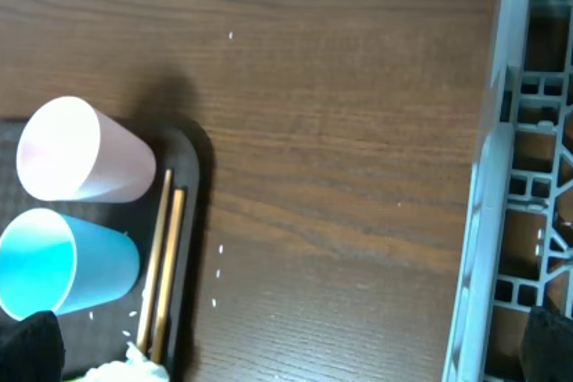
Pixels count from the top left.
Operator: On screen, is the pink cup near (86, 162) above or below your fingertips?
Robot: Above
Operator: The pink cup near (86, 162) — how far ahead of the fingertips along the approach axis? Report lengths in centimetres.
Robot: Approx. 22.4 centimetres
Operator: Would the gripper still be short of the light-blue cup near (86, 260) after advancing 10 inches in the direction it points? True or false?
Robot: False
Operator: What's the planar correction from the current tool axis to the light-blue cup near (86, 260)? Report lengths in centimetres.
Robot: Left: 14.7 centimetres, then down: 10.7 centimetres
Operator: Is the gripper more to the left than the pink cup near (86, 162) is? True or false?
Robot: False
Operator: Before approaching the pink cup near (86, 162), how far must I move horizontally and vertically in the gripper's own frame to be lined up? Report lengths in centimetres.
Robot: Left: 15.1 centimetres, then down: 4.8 centimetres
